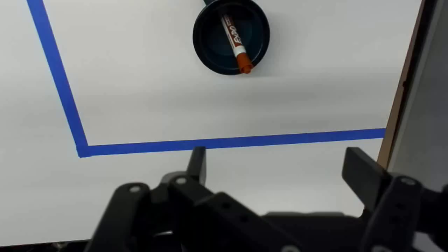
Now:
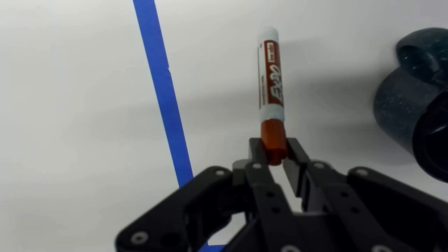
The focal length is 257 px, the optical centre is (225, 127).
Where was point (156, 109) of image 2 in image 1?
[31, 23]
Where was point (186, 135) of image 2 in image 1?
[60, 48]
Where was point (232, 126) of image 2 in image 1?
[96, 42]
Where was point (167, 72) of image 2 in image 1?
out of view
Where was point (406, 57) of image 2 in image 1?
out of view
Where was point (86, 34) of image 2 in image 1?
out of view
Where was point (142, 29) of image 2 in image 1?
out of view
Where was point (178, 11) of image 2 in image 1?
out of view
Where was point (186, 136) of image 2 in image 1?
[60, 49]
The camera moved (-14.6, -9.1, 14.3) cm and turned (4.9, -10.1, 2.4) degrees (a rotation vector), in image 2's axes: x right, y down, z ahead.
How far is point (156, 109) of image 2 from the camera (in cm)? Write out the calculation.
In image 1: (31, 23)
Lens distortion: small
Without the rotation = (31, 23) rotated by (-4.9, 10.1, -2.4) degrees = (95, 63)
Disparity in x = 95 - 156 = -61 px
Pixels from centre = 95 - 225 = -130 px
Depth = (focal length · move right - pixels from centre · move ahead) / disparity = (257 · (-14.6) - (-130) · 14.3) / (-61) = (-3752.2 - (-1859)) / (-61) = -1893.2 / (-61) = 31.0 cm
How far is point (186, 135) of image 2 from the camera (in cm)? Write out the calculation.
In image 1: (60, 48)
Lens distortion: small
Without the rotation = (60, 48) rotated by (-4.9, 10.1, -2.4) degrees = (118, 83)
Disparity in x = 118 - 186 = -68 px
Pixels from centre = 118 - 225 = -107 px
Depth = (focal length · move right - pixels from centre · move ahead) / disparity = (257 · (-14.6) - (-107) · 14.3) / (-68) = (-3752.2 - (-1530.1)) / (-68) = -2222.1 / (-68) = 32.7 cm
